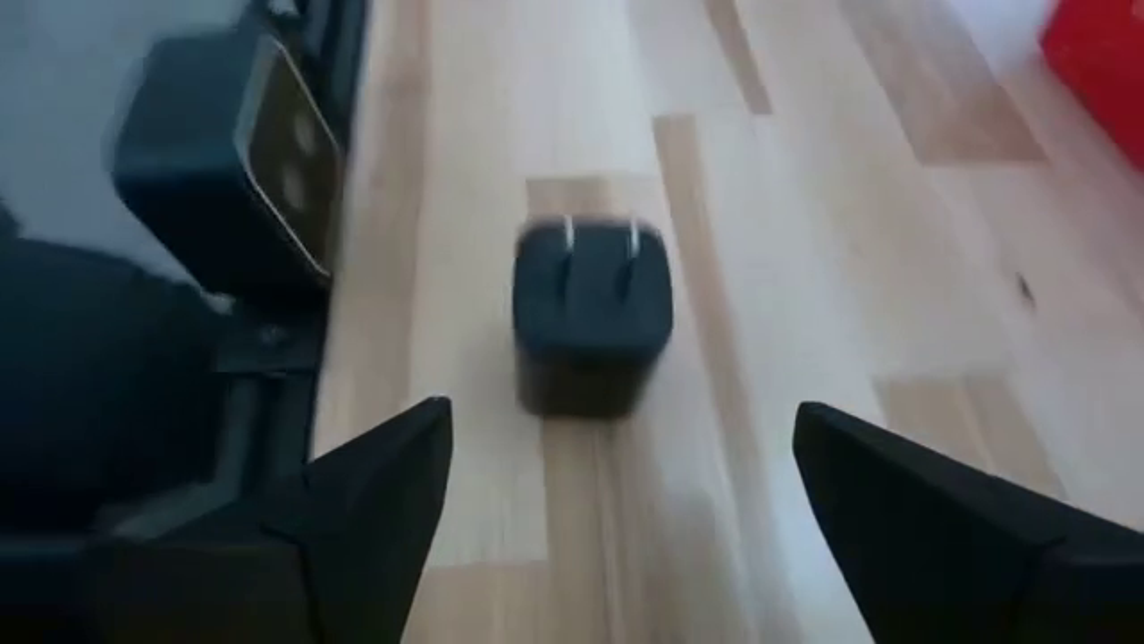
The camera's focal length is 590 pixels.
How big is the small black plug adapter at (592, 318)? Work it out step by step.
Physical size ≈ 4.6 cm
Opposite edges: (592, 217), (592, 417)
Apparent size = 417 − 217 = 200 px
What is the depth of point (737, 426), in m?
0.145
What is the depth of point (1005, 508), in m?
0.066
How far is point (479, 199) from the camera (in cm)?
17.5
